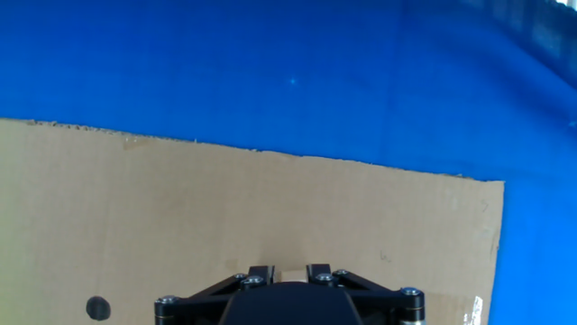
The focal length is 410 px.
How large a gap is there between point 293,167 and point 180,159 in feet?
0.32

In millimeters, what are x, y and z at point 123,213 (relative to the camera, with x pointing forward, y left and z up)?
(347, 143, -38)

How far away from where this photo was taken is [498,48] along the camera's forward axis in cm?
36.5

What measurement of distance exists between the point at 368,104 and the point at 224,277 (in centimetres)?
19.6

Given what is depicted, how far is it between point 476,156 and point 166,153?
0.894ft

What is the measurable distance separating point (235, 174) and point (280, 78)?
0.09 meters

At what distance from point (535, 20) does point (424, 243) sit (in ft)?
0.74

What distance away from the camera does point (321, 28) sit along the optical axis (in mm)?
360

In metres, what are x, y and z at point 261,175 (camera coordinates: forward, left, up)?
(0.354, 0.026, -0.006)

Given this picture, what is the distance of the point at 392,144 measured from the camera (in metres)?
0.36

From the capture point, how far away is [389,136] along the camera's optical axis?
1.183ft

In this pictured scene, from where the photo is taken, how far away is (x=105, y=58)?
352 mm

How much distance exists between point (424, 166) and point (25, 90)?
35.0 cm

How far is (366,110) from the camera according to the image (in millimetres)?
360

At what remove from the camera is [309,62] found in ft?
1.18

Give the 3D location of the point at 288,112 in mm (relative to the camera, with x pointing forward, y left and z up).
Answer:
(358, 3, 49)

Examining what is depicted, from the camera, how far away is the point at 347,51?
361 mm

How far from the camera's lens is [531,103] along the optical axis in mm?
366
